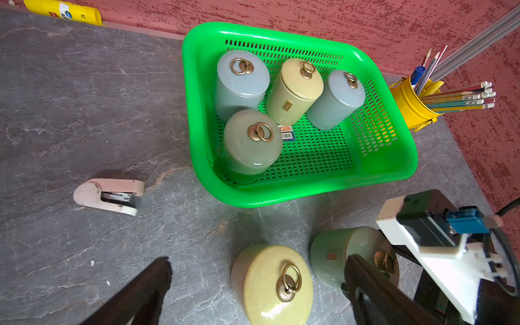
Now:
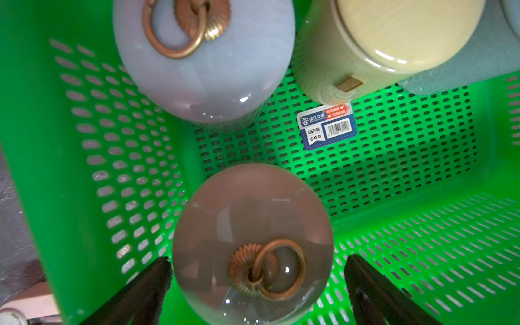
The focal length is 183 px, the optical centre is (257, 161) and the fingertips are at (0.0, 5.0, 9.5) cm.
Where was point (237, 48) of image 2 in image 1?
[254, 77]
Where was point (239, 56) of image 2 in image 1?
[254, 79]
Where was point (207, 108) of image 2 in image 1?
[242, 92]
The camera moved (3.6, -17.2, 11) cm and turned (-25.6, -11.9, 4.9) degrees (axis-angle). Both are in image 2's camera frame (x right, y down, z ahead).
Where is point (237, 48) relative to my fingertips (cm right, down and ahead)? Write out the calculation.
In image 1: (254, 77)
Lens distortion: small, but non-square pixels can throw off triangulation
Depth ~ 7.5 cm
Right of the camera ~ -0.8 cm
Down from the camera ~ -4.4 cm
From the fingertips = (right, down, depth) - fingertips = (-0.8, -4.4, 7.5) - (0.0, 5.0, 9.5) = (-0.8, -9.4, -2.0) cm
Between the fingers? no
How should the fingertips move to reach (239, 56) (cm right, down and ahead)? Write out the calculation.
In image 1: (254, 79)
Lens distortion: small, but non-square pixels can throw off triangulation
Depth ~ 7.6 cm
Right of the camera ~ -0.7 cm
Down from the camera ~ -4.1 cm
From the fingertips = (right, down, depth) - fingertips = (-0.7, -4.1, 7.6) - (0.0, 5.0, 9.5) = (-0.7, -9.1, -1.9) cm
Between the fingers? no
